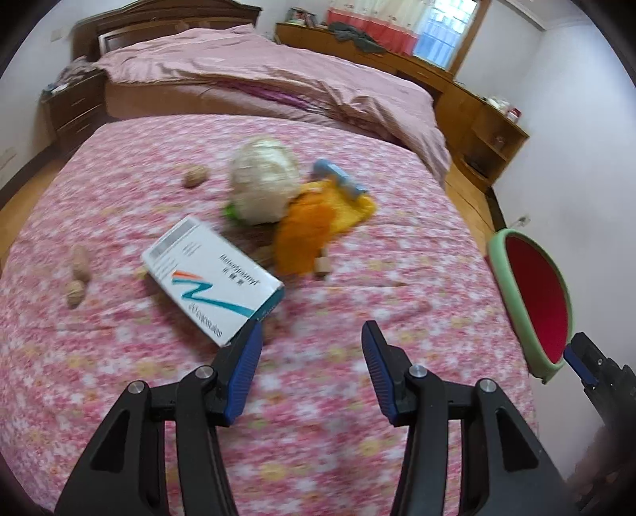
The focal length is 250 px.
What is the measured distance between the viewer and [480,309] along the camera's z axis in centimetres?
20.6

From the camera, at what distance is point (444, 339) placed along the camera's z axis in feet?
0.579

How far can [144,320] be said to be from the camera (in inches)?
4.99

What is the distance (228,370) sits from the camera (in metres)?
0.078

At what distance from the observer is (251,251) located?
0.582ft

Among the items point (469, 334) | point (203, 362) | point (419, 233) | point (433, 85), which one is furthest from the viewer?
point (433, 85)

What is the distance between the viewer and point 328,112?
663 millimetres

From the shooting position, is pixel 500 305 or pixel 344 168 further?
pixel 344 168

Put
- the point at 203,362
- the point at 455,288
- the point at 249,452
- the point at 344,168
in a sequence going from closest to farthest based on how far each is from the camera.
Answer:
the point at 249,452
the point at 203,362
the point at 455,288
the point at 344,168

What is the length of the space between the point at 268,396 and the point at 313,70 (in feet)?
4.149

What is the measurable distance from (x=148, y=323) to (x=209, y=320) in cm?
5.2

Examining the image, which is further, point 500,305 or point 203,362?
point 500,305

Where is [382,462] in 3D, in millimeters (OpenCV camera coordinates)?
(42, 125, 110)

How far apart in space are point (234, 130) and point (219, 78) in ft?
2.301

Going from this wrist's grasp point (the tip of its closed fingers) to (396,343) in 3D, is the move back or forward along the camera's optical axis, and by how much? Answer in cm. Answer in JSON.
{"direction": "forward", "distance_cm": 3.4}

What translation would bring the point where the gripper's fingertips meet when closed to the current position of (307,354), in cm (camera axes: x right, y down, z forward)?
(-0.4, 2.3, 1.4)

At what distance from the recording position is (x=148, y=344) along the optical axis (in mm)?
120

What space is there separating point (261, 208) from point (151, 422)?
0.130 meters

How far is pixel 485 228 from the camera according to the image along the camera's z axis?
1.528 meters

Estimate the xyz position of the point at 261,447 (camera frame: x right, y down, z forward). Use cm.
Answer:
(-2.9, 10.2, 10.4)

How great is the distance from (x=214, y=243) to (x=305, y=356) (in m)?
0.090

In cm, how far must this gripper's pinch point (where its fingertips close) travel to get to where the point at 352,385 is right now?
4.9

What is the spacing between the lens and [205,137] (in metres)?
0.259

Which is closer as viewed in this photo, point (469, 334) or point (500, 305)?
point (469, 334)

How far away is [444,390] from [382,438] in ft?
0.295

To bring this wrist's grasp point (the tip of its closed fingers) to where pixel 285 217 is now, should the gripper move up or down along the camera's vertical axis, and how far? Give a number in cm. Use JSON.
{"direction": "up", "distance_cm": 6.3}

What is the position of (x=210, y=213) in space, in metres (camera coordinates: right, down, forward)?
(-0.089, -0.042, 0.191)
